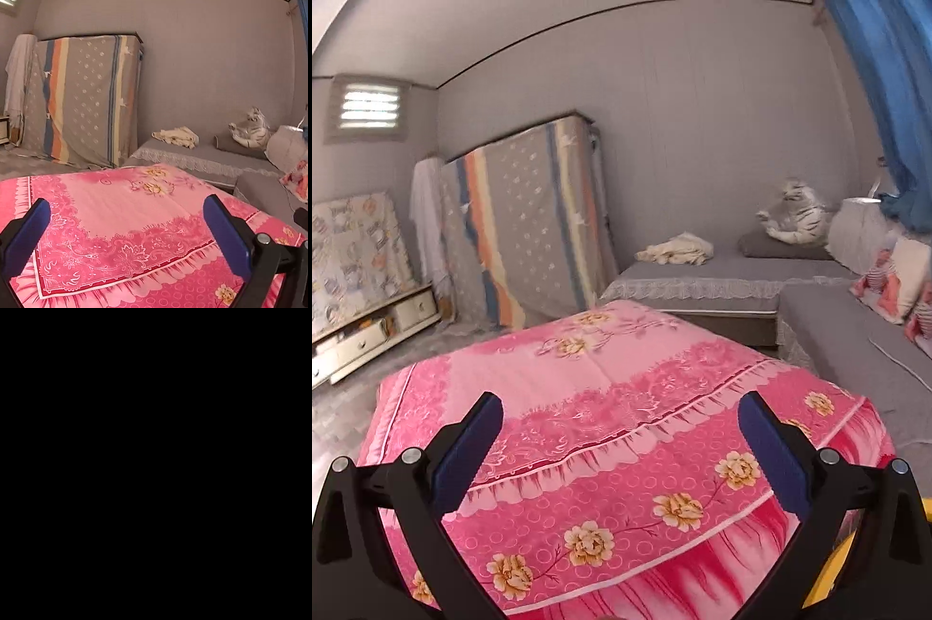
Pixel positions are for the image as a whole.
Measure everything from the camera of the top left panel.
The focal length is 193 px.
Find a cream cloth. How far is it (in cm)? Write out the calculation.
Position in the image: (176, 136)
Endpoints: (159, 131), (199, 140)
Size in pixels = sqrt((199 - 159)^2 + (140 - 131)^2) = 41 px
Real size: about 46.1 cm
Distance from the camera = focal length * real size / size in pixels = 193 * 46.1 / 41 = 217.0 cm
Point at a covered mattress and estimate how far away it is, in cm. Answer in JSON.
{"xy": [83, 95], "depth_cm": 222.2}
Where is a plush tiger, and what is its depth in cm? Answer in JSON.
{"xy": [250, 129], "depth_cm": 202.2}
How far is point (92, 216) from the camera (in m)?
0.463
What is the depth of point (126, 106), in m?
2.120
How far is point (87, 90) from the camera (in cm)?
220.0
